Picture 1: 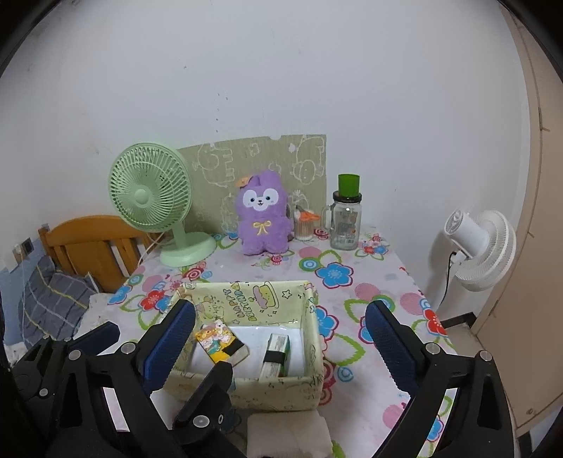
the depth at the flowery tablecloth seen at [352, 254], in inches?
20.4 inches.

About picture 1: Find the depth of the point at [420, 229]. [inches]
25.9 inches.

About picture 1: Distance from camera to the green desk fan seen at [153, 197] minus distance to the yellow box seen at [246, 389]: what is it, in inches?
8.7 inches.

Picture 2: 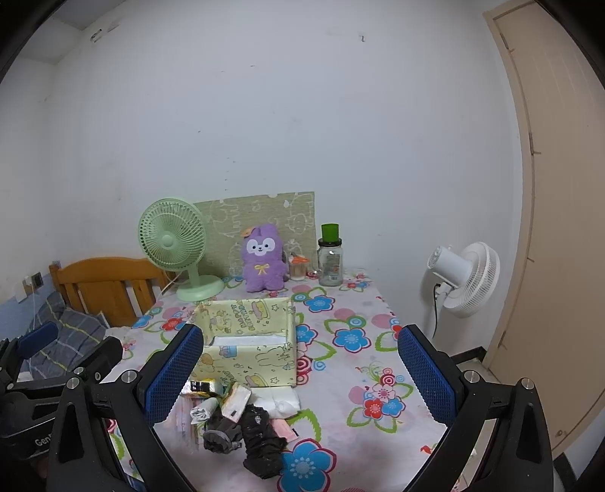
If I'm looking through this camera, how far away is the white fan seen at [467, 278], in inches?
25.8 inches.

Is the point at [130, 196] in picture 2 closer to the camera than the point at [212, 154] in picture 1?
No.

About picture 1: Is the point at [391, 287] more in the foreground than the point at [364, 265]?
Yes.

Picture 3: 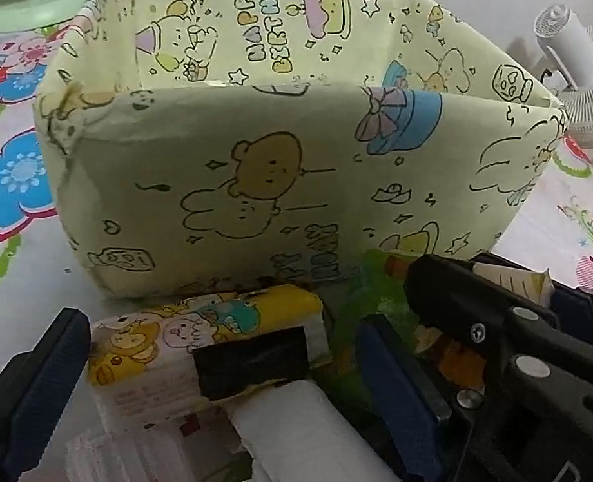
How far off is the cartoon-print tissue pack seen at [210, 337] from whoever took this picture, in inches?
4.2 inches.

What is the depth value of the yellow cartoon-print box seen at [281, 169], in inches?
4.2 inches.

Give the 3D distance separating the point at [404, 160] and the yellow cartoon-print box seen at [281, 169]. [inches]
1.6 inches.

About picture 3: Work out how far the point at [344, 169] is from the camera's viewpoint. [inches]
4.5 inches.

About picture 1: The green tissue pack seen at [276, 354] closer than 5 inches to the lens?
No.

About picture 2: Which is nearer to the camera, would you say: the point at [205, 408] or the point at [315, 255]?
The point at [205, 408].

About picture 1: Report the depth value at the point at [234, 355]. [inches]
10.3 inches.

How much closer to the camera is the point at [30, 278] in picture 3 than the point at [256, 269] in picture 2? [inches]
21.5 inches.

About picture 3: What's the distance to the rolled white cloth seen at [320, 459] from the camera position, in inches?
3.7 inches.

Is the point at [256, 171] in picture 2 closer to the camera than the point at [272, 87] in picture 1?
No.

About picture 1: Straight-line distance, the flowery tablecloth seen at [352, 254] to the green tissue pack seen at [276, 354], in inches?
14.0 inches.

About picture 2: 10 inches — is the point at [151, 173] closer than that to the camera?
No.

